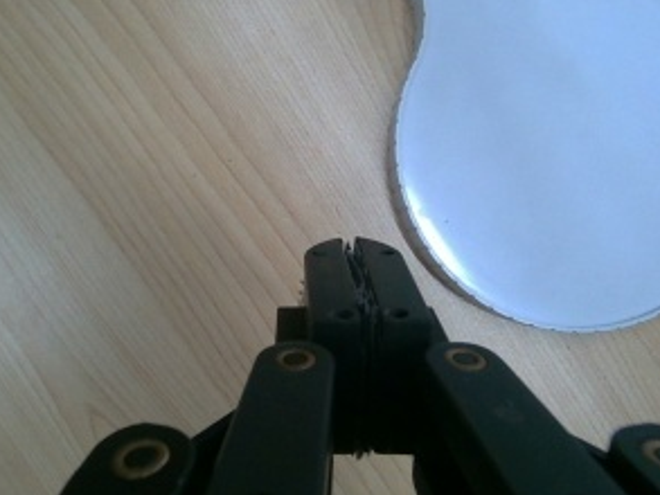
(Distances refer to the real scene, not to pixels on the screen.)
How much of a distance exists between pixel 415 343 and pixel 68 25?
0.777ft

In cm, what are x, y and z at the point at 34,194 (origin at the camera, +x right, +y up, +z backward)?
(-14.1, 2.5, -22.7)

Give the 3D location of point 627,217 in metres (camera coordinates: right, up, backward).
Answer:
(0.137, 0.014, -0.232)

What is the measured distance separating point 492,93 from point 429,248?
0.256ft

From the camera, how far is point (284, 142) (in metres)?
0.234

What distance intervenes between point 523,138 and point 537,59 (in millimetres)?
37

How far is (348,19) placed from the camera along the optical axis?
0.775 feet

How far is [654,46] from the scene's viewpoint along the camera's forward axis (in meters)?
0.234

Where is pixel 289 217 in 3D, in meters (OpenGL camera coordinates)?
(-0.020, 0.014, -0.233)

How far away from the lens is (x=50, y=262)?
0.745ft

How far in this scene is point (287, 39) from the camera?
234 millimetres

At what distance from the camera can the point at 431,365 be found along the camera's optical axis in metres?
0.072

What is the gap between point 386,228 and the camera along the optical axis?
0.236 metres

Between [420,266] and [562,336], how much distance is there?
7.6 centimetres

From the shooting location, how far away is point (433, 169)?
0.225 metres

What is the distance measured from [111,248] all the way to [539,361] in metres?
0.212

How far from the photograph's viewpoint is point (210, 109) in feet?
0.761

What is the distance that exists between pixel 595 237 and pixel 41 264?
0.261 m
